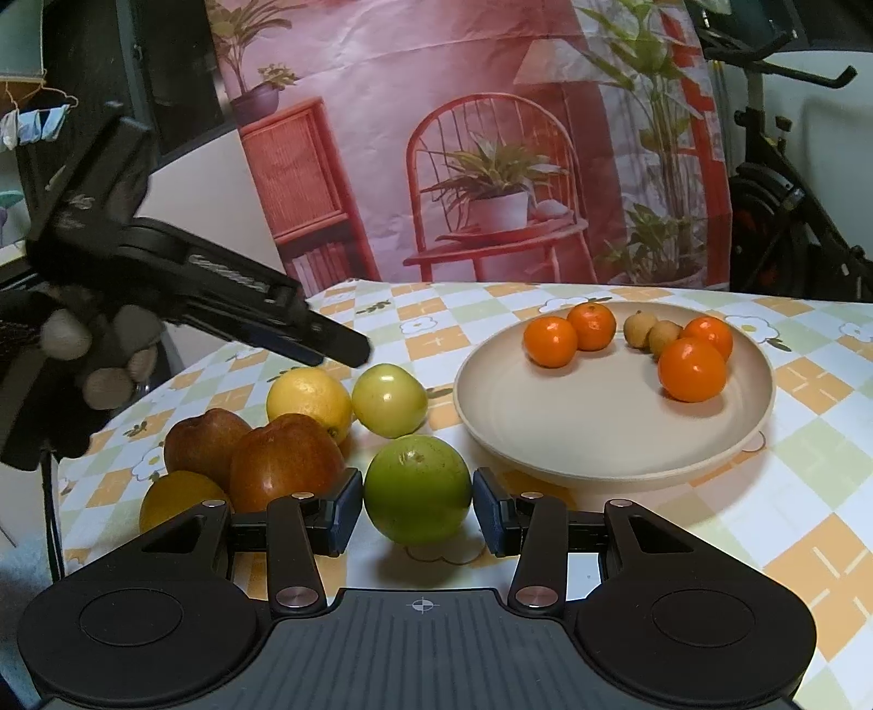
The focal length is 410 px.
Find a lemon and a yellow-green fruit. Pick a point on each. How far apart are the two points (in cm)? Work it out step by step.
Lemon: at (309, 399), depth ≈ 23.9 cm
Yellow-green fruit: at (390, 402), depth ≈ 24.0 cm
Gap across the image ≈ 4.9 cm
Depth gap = 24.0 - 23.9 = 0.1 cm
Straight-line distance = √(gap across the image² + depth gap²) = √(4.9² + 0.1²) = 4.9 cm
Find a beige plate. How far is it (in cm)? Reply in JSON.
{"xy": [601, 437], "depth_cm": 20.2}
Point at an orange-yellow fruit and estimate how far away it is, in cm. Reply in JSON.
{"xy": [175, 497], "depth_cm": 17.2}
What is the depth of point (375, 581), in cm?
16.5
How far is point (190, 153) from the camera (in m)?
0.989
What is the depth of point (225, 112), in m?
1.009
